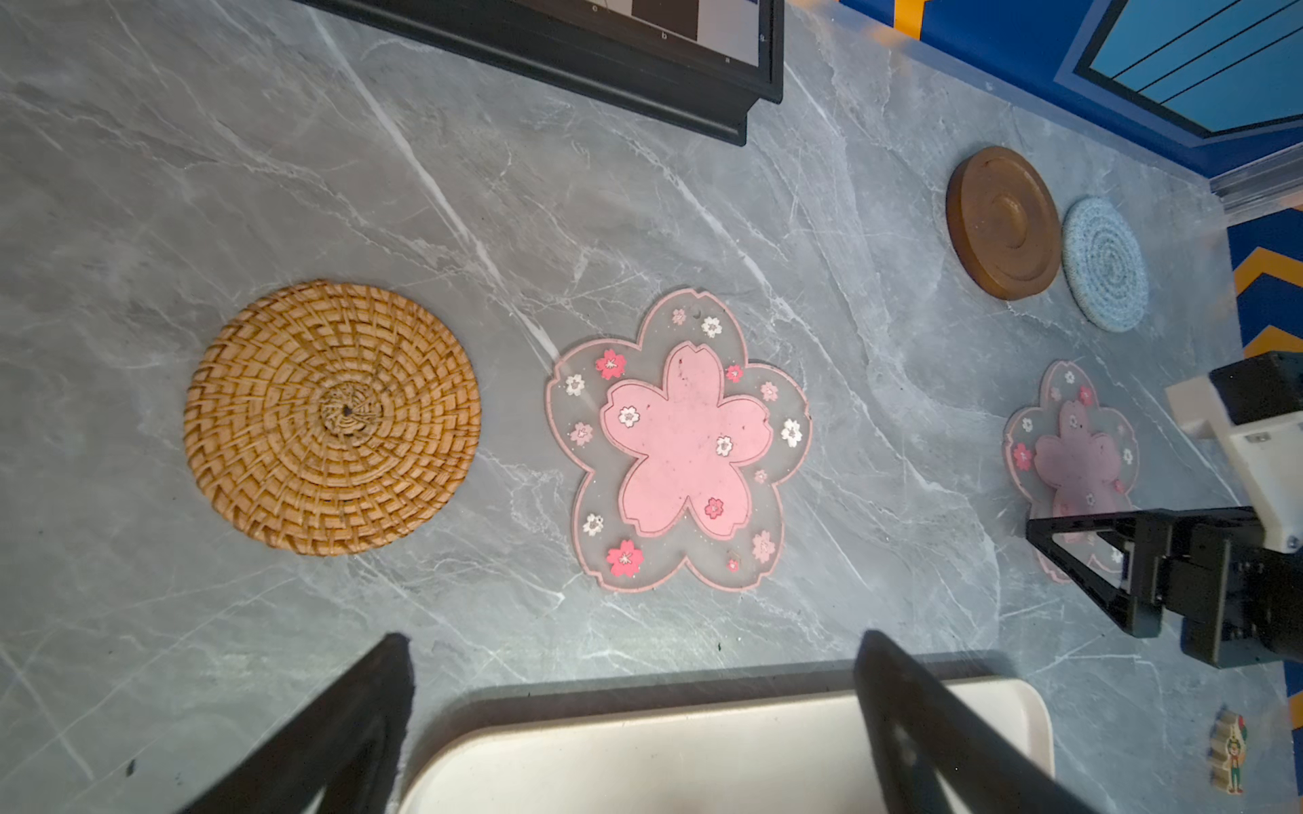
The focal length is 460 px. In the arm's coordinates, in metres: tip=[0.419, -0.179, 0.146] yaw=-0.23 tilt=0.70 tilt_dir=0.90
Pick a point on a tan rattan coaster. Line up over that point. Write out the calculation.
Tan rattan coaster: pixel (332, 405)
Going straight down, the gripper lands at: (537, 558)
Offset right in the image ≈ -0.088 m
Offset up in the image ≈ 0.064 m
Image right, in the arm's axes = (cos(yaw), sin(yaw)) = (cos(-0.23), sin(-0.23)) = (0.974, -0.228)
Image up, in the arm's axes = (-sin(yaw), cos(yaw)) = (0.228, 0.974)
Move = offset right × image right + offset up × image up = -0.088 × (0.974, -0.228) + 0.064 × (0.228, 0.974) = (-0.071, 0.082) m
Target = tip + move = (0.419, -0.179) + (-0.071, 0.082) = (0.348, -0.097) m
Distance to move = √((-0.071)² + 0.082²) = 0.108 m
Lined up already (within 0.02 m)? 0.108 ≥ 0.02, so no
